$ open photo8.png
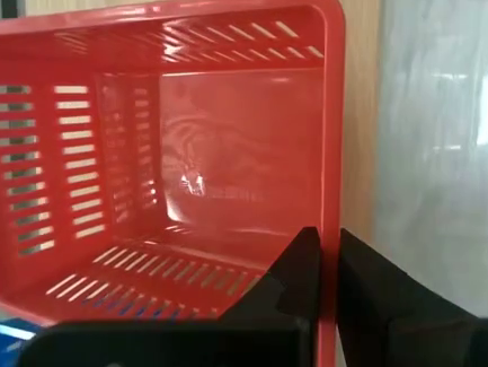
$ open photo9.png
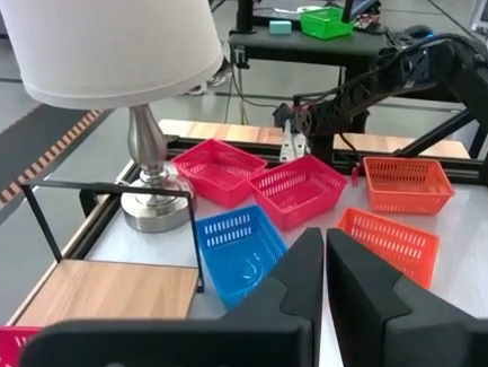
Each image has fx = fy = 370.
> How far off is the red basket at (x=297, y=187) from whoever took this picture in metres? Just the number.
0.710
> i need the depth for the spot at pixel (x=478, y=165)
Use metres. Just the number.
0.716
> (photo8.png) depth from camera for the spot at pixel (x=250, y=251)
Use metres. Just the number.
0.202
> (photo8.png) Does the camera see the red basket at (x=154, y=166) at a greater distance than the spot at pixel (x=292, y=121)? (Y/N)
Y
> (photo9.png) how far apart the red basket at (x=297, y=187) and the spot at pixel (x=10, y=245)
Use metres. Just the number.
1.607
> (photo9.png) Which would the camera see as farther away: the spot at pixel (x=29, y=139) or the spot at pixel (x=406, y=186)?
spot at pixel (x=29, y=139)
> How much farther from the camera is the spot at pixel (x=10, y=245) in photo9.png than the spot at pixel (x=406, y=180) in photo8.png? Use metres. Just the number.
1.599
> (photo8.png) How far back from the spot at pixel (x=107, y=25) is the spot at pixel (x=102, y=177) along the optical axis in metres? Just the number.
0.100
